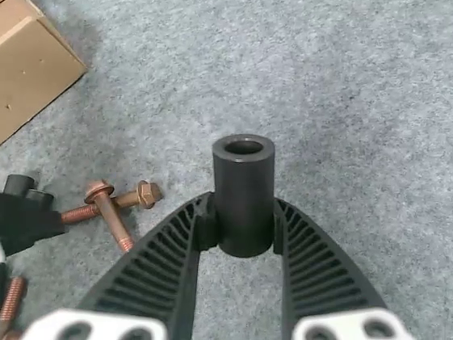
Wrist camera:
Operator: What's your best estimate of how long the dark cylindrical sleeve is? (in millimeters)
Robot: About 42 mm.
Operator: Is the width of the dark cylindrical sleeve above 30 mm? (yes/no)
Robot: No.
